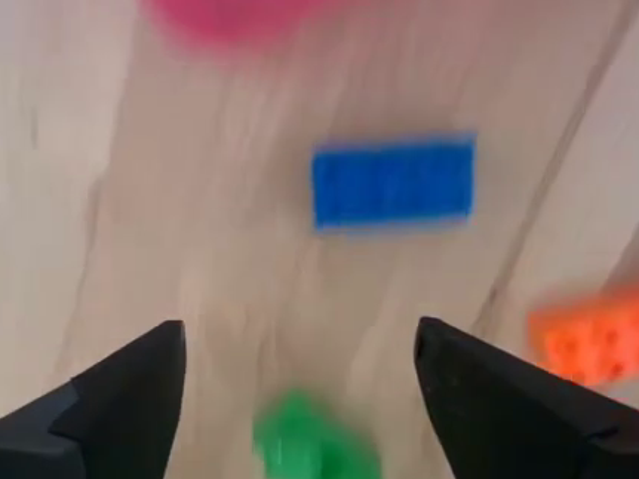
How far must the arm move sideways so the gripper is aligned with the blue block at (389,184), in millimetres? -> 44 mm right.
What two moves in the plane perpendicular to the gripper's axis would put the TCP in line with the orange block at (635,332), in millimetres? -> 152 mm right, 41 mm down.
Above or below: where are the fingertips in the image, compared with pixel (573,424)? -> Above.
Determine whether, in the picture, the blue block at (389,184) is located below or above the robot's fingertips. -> Above.
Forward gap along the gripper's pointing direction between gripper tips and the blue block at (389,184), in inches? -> 3.9 in.
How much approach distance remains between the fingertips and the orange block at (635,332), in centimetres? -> 8.6 cm.
